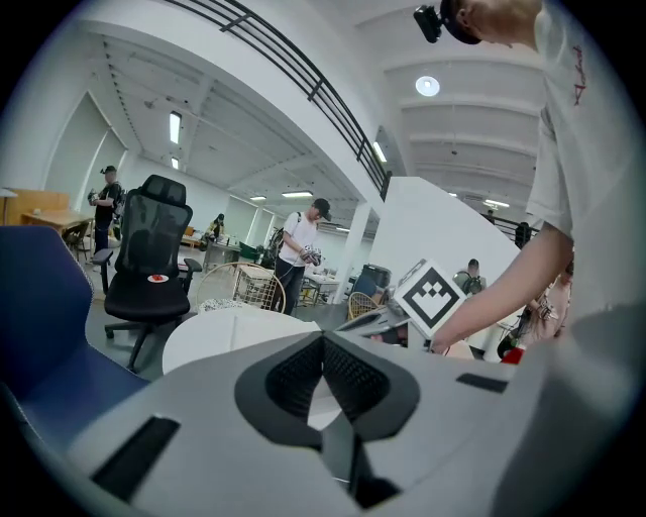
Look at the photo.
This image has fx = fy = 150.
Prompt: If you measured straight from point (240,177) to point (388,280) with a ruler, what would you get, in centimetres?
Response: approx. 513.2 cm

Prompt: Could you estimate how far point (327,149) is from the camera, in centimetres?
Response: approx. 192.2 cm

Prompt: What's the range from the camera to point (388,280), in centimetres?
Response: approx. 303.0 cm

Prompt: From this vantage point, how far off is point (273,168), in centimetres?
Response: approx. 319.3 cm

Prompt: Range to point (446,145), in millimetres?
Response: approx. 3737 mm

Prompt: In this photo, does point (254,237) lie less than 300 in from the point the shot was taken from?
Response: yes

